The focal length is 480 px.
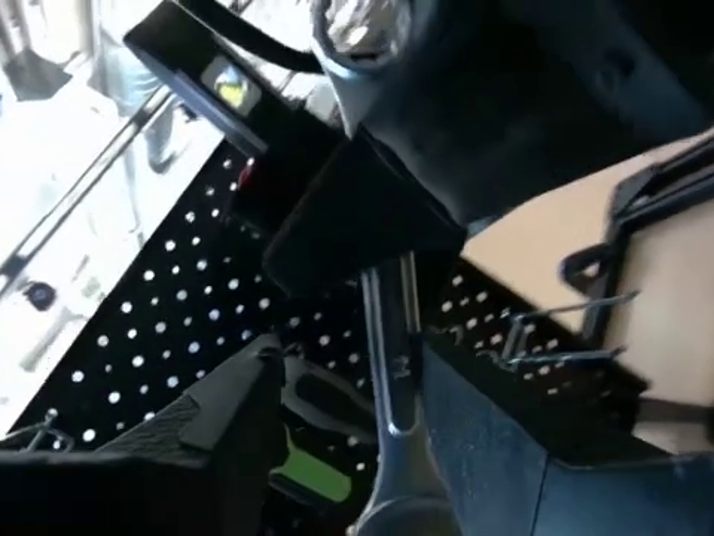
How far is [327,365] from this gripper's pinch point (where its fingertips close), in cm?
23.8

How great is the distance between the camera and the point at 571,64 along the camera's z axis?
8.1cm

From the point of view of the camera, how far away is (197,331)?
1.025 ft

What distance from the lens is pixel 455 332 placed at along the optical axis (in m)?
0.38

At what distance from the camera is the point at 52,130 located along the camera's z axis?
2.73 metres

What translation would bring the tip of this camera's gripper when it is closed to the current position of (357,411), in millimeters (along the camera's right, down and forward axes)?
(0, 60, 158)

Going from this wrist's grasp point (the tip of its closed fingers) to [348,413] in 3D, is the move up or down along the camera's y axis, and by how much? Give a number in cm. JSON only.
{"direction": "down", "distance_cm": 6.0}

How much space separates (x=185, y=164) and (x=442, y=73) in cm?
406.5

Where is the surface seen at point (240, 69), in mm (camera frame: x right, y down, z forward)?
(-66, -111, 264)

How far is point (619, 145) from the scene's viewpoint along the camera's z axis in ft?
0.28

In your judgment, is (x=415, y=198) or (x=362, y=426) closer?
(x=415, y=198)

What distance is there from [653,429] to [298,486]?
346 mm

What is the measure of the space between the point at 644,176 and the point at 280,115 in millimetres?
515

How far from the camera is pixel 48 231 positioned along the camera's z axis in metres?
2.73

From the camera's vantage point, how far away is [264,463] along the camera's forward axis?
0.08 m

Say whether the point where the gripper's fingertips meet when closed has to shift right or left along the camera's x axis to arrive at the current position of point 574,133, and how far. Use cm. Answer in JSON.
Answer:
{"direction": "right", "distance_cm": 3.7}

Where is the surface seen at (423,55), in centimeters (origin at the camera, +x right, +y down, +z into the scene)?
(1.1, -3.6, 8.4)

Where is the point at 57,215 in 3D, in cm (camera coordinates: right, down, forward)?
(-183.0, -32.3, 277.2)

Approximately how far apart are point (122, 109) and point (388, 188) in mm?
3709

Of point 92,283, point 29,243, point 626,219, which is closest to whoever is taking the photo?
point 626,219

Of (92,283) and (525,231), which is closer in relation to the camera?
(525,231)

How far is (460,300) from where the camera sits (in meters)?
0.39

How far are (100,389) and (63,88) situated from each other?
10.063ft

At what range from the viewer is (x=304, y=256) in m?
0.10

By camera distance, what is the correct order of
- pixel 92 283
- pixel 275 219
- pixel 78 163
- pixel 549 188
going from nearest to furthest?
pixel 549 188 → pixel 275 219 → pixel 78 163 → pixel 92 283

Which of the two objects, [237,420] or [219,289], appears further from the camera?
[219,289]

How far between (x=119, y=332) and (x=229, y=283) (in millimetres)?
79
